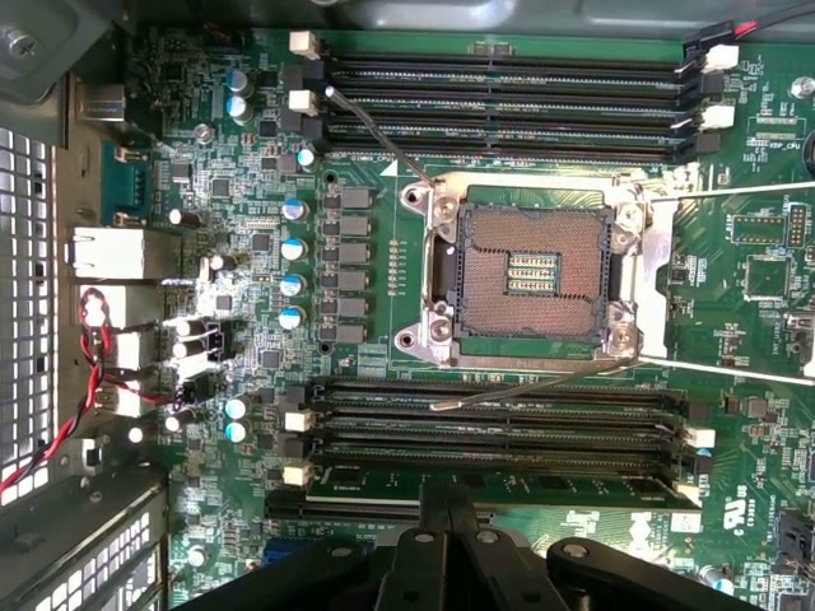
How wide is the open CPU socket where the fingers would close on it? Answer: around 0.086 meters
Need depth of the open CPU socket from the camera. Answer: around 0.194 meters
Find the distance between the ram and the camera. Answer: around 0.182 meters
